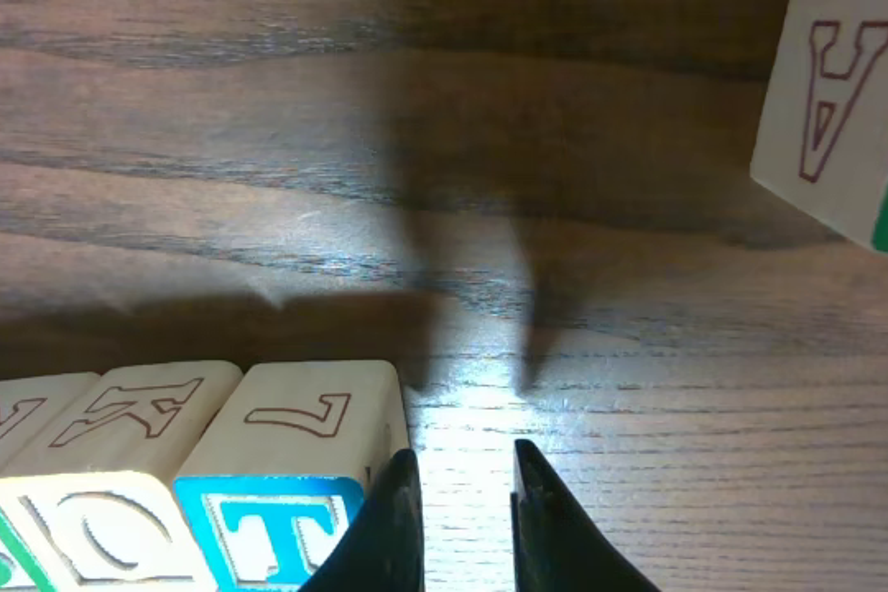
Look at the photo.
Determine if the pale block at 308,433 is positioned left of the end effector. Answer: Yes.
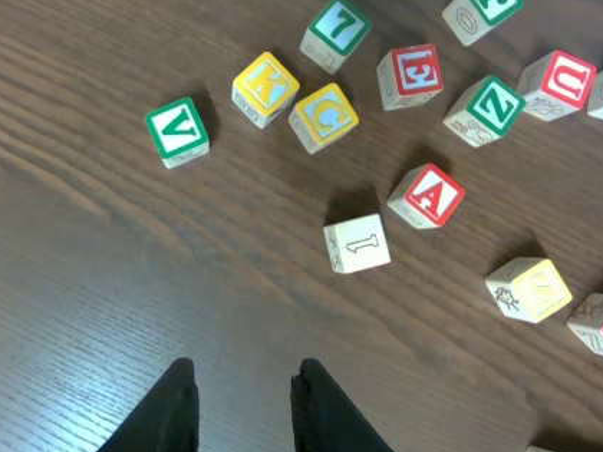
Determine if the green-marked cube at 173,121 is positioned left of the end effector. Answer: Yes.
